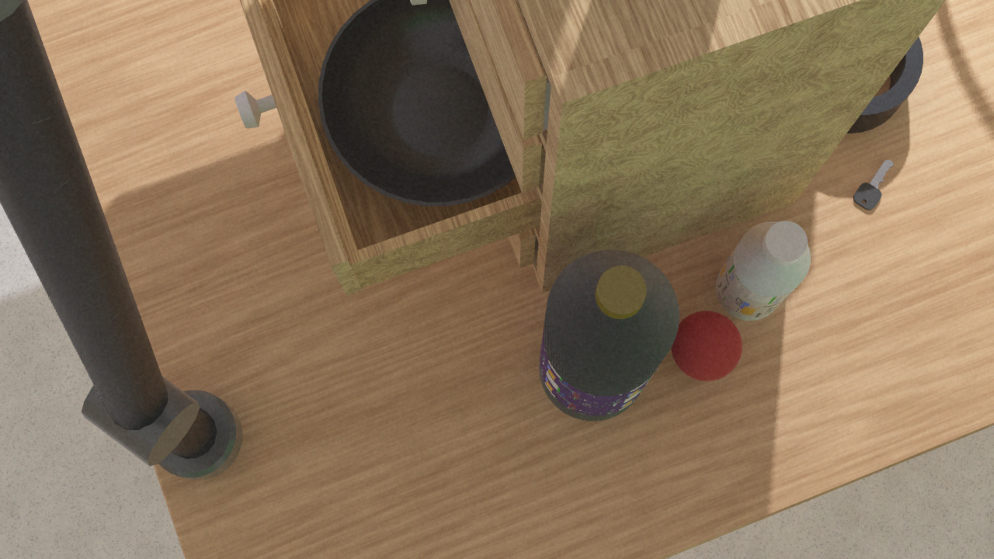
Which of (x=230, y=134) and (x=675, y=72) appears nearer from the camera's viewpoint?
(x=675, y=72)

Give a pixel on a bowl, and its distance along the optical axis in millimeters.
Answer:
(411, 106), 1049 millimeters

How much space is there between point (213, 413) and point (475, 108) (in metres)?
0.32

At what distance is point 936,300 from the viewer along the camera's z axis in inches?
45.31

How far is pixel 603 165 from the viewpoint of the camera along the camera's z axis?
0.84 m

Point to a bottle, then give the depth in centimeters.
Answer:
[606, 333], 86.9 centimeters

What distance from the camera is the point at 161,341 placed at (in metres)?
1.15

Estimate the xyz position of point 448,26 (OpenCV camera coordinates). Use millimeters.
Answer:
(-37, -192, 1050)

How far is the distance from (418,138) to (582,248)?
0.487 ft

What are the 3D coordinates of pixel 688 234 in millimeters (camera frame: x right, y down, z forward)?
(157, -37, 1137)

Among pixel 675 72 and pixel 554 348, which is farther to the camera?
pixel 554 348

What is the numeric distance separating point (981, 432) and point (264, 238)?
1065 mm

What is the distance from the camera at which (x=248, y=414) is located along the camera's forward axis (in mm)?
1137

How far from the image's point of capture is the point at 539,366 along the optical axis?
1.13 metres

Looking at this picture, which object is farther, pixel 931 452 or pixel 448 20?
pixel 931 452

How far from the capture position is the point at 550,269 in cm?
107.5

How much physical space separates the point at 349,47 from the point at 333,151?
7.8 cm

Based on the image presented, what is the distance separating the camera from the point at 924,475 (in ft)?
5.87

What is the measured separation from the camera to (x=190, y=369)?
1145 mm
